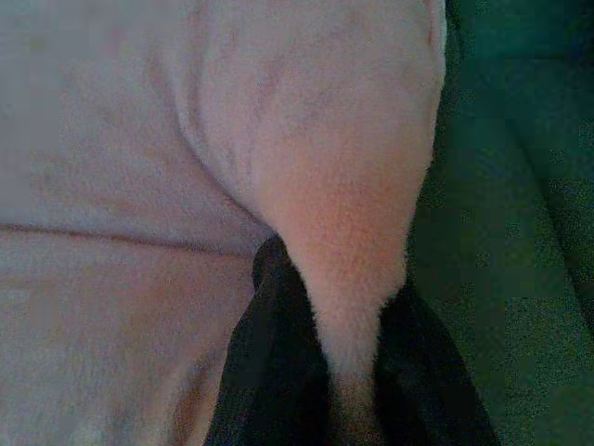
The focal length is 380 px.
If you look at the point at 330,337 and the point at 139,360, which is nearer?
the point at 330,337

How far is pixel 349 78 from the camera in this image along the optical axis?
0.08 m

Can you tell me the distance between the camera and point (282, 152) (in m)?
0.07

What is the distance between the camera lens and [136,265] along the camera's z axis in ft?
0.33

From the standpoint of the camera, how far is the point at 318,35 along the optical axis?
88mm

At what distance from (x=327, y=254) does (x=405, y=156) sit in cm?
2.4

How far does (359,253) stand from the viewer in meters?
0.06

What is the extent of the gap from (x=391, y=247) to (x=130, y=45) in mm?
101

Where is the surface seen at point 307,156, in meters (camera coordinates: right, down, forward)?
(0.002, -0.012, 0.069)

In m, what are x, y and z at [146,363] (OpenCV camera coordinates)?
(-0.034, 0.033, 0.085)

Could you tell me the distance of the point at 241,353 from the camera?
62mm

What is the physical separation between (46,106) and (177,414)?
0.10m

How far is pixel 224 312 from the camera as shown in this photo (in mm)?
93

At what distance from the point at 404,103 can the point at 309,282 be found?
0.04m

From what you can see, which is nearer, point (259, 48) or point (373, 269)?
point (373, 269)

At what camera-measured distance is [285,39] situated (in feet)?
0.29

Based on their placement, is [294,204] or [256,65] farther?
[256,65]

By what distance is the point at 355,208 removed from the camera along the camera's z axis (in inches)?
2.44

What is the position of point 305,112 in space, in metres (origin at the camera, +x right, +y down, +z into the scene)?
(0.002, -0.021, 0.075)

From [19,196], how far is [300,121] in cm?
8.4

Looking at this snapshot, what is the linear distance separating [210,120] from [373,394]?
0.245ft
